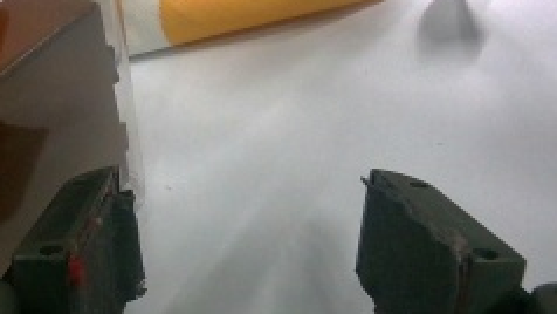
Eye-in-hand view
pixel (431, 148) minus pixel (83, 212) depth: 10 cm
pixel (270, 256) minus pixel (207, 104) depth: -4 cm
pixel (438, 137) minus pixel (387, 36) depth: -4 cm
